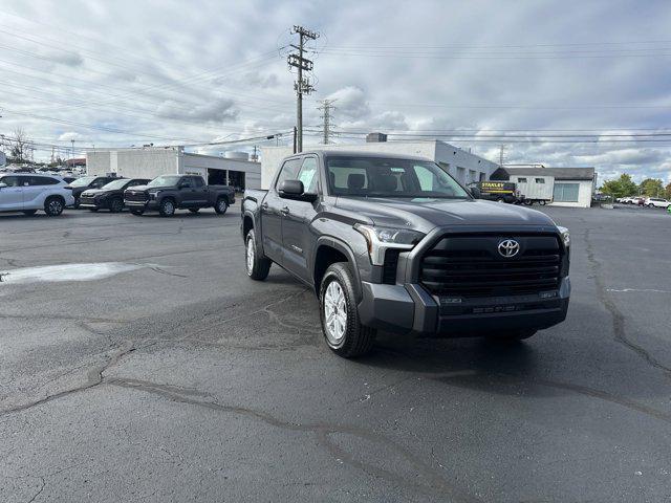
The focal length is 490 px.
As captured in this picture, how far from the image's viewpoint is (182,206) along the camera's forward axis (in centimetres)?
2127

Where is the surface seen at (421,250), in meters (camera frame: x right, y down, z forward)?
(0.65, 0.00, 3.67)

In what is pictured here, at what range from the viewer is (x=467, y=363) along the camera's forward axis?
439 centimetres

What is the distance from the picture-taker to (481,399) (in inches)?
145

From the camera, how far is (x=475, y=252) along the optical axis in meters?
3.73

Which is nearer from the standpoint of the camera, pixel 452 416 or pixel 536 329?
pixel 452 416

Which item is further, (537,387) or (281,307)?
(281,307)

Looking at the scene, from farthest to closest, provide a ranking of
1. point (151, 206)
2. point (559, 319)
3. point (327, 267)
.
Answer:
point (151, 206) → point (327, 267) → point (559, 319)

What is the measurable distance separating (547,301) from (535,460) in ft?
4.90

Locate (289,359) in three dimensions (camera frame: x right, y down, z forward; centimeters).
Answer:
(-41, 97, 439)

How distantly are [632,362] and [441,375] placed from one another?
6.30ft

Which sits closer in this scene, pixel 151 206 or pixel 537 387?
pixel 537 387

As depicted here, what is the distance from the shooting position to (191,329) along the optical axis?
5195 millimetres

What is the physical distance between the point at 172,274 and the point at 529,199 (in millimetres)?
58144

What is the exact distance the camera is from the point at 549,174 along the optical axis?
225ft

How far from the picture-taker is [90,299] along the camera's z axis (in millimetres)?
6398

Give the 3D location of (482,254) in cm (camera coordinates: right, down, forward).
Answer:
(113, 2, 375)

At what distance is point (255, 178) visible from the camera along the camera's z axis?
220 ft

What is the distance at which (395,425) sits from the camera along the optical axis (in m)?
3.29

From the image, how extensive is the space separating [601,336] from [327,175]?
3.43 metres

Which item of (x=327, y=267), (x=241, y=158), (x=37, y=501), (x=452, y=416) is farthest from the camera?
(x=241, y=158)

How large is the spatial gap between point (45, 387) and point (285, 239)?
3.02 m

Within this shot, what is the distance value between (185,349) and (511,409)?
2.88 meters
